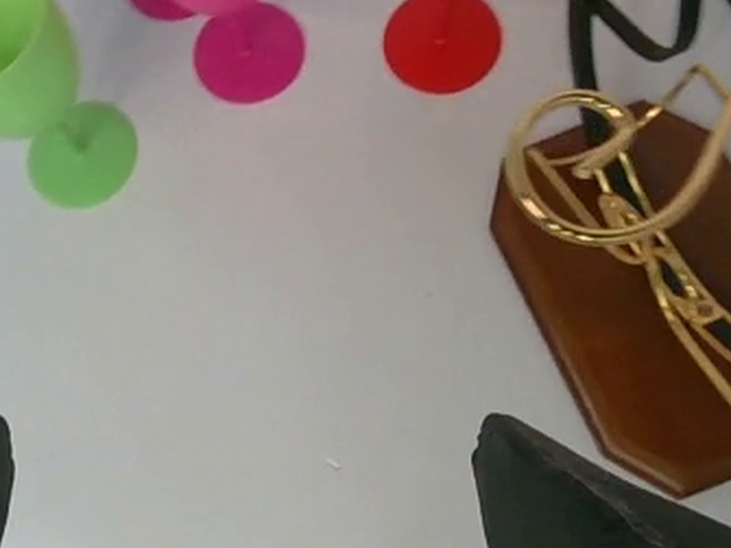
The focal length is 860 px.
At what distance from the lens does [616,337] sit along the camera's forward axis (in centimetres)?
49.1

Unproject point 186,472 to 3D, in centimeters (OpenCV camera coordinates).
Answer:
(-10.5, 11.7, 48.8)

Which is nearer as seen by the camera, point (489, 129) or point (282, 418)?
point (282, 418)

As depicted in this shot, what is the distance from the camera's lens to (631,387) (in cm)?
48.2

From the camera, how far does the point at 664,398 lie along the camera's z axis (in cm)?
48.0

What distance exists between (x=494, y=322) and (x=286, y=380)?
0.126 m

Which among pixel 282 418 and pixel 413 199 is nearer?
pixel 282 418

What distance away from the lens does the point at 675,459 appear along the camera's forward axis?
18.52 inches

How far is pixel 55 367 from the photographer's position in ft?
1.671

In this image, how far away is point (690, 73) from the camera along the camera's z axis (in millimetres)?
547

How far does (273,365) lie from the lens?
50.6 centimetres

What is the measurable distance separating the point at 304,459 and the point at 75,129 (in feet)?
0.873

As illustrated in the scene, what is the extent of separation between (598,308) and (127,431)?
0.282m

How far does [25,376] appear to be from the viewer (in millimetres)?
508

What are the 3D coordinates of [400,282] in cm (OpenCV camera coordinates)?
(2.0, 0.6, 52.0)

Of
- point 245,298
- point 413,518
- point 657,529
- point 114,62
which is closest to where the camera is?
point 657,529

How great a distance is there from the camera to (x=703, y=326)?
0.469 metres

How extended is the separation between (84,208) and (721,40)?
410 mm

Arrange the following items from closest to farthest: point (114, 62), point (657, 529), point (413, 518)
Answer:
point (657, 529) < point (413, 518) < point (114, 62)

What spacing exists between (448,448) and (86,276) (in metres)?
0.247

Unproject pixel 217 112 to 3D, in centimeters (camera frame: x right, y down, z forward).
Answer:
(-9.8, -10.5, 55.8)

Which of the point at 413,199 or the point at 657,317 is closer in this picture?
the point at 657,317

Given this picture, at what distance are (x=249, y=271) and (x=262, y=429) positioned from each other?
0.098 metres
